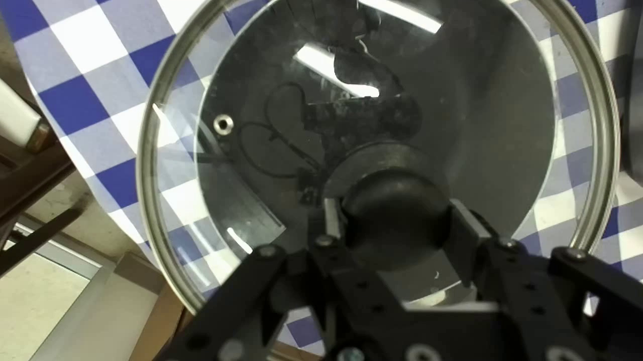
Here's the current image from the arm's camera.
Depth reading at the lid at (492, 115)?
1) 1.7 in
2) 3.4 in
3) 6.9 in
Answer:
3)
Camera-to-point at (64, 287) range?
1) 23.6 in
2) 43.6 in
Answer:
2)
Please report how much more distance separates the camera from the point at (621, 186) than from the point at (362, 202).
1) 19.7 in
2) 41.2 in
3) 9.5 in
4) 86.0 in
Answer:
3)
At what distance from the camera does the point at (310, 166) appear?
1) 7.1 in
2) 15.6 in
3) 3.3 in
4) 1.5 in
Answer:
1)
Measure the straight-line distance from the point at (88, 232) to the lid at (492, 115).
1) 100.8 in
2) 207.4 in
3) 23.8 in
4) 49.0 in
Answer:
4)
